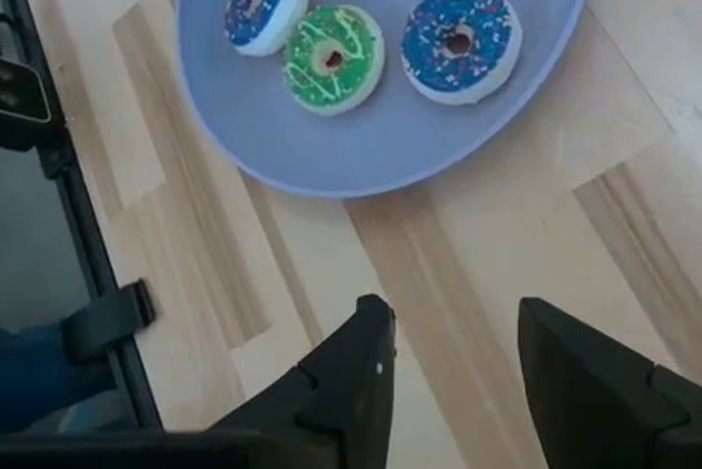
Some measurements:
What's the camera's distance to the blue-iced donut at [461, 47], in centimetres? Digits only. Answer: 21.8
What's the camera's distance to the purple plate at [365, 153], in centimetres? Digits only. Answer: 23.1
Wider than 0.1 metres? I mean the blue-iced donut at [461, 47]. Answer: no
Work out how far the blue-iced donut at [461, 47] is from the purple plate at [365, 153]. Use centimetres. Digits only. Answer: 5.9
